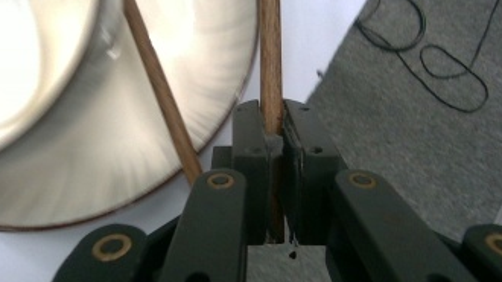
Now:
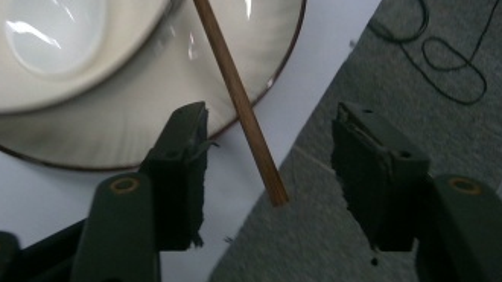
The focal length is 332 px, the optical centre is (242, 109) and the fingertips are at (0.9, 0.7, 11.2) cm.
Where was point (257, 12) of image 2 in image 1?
[208, 48]
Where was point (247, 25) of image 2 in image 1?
[197, 65]
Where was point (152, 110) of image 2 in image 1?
[100, 154]
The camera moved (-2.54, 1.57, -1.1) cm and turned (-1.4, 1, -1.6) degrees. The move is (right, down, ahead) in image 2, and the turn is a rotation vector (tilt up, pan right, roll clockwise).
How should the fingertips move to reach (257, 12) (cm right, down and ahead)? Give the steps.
Same point in image 1: (208, 48)
Lens distortion: small
Corrected for the turn = (208, 48) rotated by (1.4, -1, 1.6) degrees = (204, 38)
Parallax in x = 204 - 257 = -53 px
Pixels from centre = 204 - 242 = -38 px
Depth = (focal length · move right - pixels from centre · move ahead) / parallax = (332 · (-2.54) - (-38) · (-1.1)) / (-53) = (-843.28 - 41.8) / (-53) = -885.08 / (-53) = 16.7 cm
Right of the camera = (x - centre x) · depth / focal length = (257 - 242) · 16.7 / 332 = 0.8 cm
Down from the camera = (y - centre y) · depth / focal length = (12 - 109) · 16.7 / 332 = -4.9 cm
Offset = (right, down, depth) - fingertips = (0.8, -4.9, 16.7) - (0.9, 0.7, 11.2) = (-0.1, -5.6, 5.5) cm
Between the fingers? no
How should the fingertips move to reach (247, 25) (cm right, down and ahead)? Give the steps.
Same point in image 1: (197, 65)
Lens distortion: small
Corrected for the turn = (197, 65) rotated by (1.4, -1, 1.6) degrees = (192, 55)
Parallax in x = 192 - 247 = -55 px
Pixels from centre = 192 - 242 = -50 px
Depth = (focal length · move right - pixels from centre · move ahead) / parallax = (332 · (-2.54) - (-50) · (-1.1)) / (-55) = (-843.28 - 55) / (-55) = -898.28 / (-55) = 16.3 cm
Right of the camera = (x - centre x) · depth / focal length = (247 - 242) · 16.3 / 332 = 0.2 cm
Down from the camera = (y - centre y) · depth / focal length = (25 - 109) · 16.3 / 332 = -4.1 cm
Offset = (right, down, depth) - fingertips = (0.2, -4.1, 16.3) - (0.9, 0.7, 11.2) = (-0.7, -4.8, 5.1) cm
Between the fingers? no
